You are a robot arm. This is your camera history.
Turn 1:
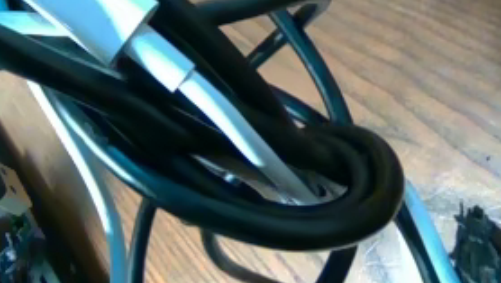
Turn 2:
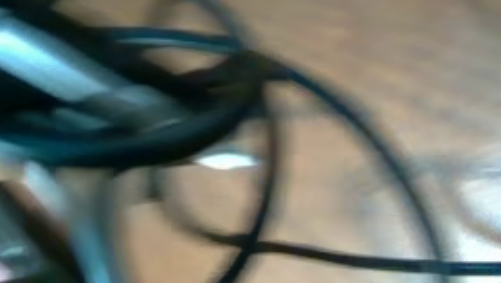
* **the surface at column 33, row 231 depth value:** 0.53 metres.
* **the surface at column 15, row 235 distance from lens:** 0.53 metres.
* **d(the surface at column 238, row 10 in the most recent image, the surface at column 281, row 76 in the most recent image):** 0.05 metres.
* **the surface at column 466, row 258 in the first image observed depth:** 0.09 metres.
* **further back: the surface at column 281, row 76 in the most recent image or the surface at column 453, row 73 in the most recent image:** The surface at column 281, row 76 in the most recent image.
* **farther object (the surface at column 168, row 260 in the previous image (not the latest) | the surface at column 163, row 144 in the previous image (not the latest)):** The surface at column 168, row 260 in the previous image (not the latest).
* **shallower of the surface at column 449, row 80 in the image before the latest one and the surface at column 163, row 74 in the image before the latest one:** The surface at column 163, row 74 in the image before the latest one.
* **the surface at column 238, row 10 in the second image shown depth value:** 0.32 metres.
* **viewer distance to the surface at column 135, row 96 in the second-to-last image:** 0.09 metres.
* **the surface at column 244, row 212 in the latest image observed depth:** 0.33 metres.
